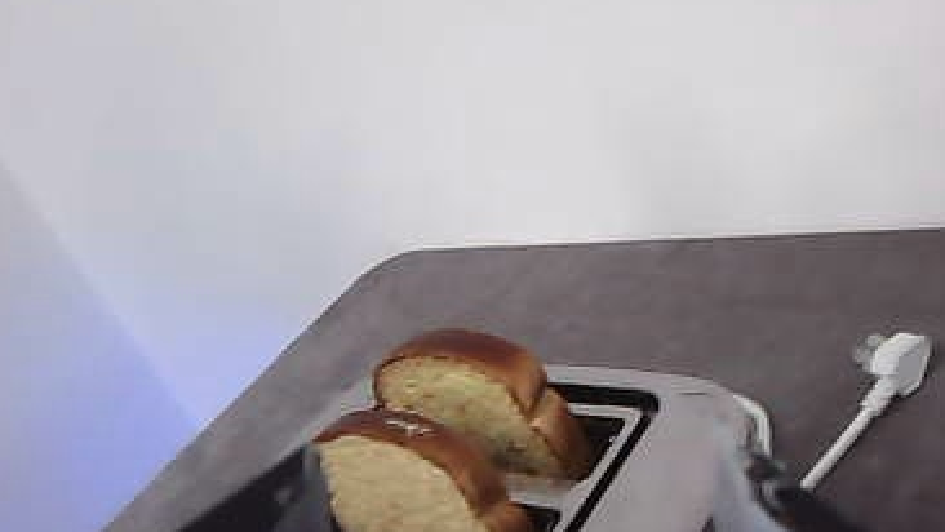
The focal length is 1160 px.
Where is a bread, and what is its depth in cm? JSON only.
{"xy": [468, 380], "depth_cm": 50.8}
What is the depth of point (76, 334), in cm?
148.7
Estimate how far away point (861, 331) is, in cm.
78.0
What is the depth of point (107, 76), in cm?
123.8
